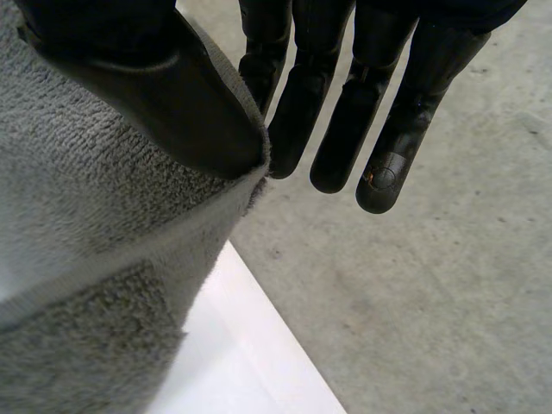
Q: Is the spot at pixel (241, 264) further away from the camera than the spot at pixel (510, 41)?
1) No
2) Yes
A: 2)
Q: What's the distance to the spot at pixel (328, 271) from the camera position?
1) 108.1 cm
2) 68.3 cm
3) 171.3 cm
A: 2)
Q: How far from the camera would you say the spot at pixel (483, 339) is?
1) 277.4 cm
2) 26.7 cm
3) 58.3 cm
4) 127.2 cm
A: 3)
Q: the spot at pixel (399, 245) further than 130 cm from cam
1) Yes
2) No
A: 2)
Q: Depth reading at the spot at pixel (366, 384)?
1) 11.8 cm
2) 66.6 cm
3) 37.4 cm
4) 21.0 cm
A: 2)
Q: Tell me the distance between the camera and the spot at pixel (514, 29).
1) 25.7 cm
2) 53.8 cm
A: 2)
Q: Give an estimate of the distance between the spot at pixel (510, 41) and the spot at pixel (241, 264).
1) 101.1 cm
2) 63.0 cm
3) 162.4 cm
4) 260.9 cm
A: 2)
Q: How much distance lies between the spot at pixel (366, 384) and the spot at pixel (399, 245), point to point?
1) 211.4 cm
2) 55.7 cm
3) 28.6 cm
4) 108.5 cm
A: 3)
